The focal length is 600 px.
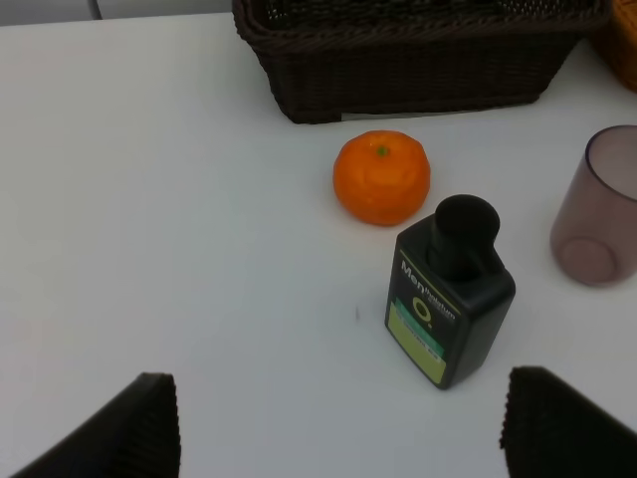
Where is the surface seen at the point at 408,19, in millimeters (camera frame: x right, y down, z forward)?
(83, -220, 600)

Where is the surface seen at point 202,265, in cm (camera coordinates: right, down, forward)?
(-8.9, 1.7, 44.3)

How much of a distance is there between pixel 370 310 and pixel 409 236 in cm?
9.9

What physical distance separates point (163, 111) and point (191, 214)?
12.5cm

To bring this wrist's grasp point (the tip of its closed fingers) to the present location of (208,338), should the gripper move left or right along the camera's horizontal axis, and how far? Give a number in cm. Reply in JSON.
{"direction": "left", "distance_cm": 8.1}

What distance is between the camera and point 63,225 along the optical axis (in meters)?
0.462

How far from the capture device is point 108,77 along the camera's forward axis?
567 mm

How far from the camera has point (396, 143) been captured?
452 millimetres

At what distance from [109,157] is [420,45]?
268 mm

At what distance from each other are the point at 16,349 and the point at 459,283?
0.951 ft

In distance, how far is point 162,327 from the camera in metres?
0.412

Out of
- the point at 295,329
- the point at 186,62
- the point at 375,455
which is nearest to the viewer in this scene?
the point at 375,455

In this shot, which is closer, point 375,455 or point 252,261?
point 375,455

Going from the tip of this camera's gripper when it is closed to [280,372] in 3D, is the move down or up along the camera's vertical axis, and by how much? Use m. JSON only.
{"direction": "down", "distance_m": 0.054}

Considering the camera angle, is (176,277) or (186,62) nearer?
(176,277)

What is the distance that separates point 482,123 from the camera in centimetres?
53.8

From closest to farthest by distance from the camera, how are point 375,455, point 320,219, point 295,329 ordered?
point 375,455 < point 295,329 < point 320,219

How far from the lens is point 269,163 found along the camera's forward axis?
0.506 metres

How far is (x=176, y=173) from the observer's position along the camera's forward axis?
49.7 cm

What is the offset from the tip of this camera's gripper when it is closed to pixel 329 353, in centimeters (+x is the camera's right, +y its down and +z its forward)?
(0.1, 4.3, 27.8)

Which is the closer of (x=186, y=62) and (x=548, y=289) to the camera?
(x=548, y=289)

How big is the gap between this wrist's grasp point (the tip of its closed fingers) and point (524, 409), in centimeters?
3.5

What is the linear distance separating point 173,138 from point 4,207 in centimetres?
14.2

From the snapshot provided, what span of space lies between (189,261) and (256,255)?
4.9cm

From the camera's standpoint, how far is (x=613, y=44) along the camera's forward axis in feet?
1.867

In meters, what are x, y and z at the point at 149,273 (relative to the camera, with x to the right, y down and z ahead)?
(-0.126, 0.022, 0.438)

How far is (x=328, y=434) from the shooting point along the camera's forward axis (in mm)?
369
